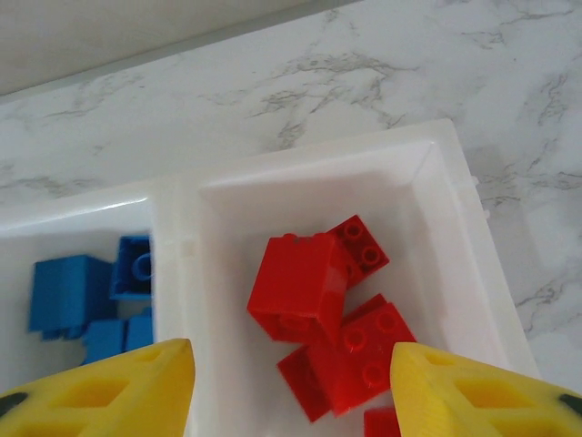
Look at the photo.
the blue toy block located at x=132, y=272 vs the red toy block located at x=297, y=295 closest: red toy block
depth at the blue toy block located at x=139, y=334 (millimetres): 181
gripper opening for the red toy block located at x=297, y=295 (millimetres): 43
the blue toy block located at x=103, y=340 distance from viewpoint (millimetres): 182
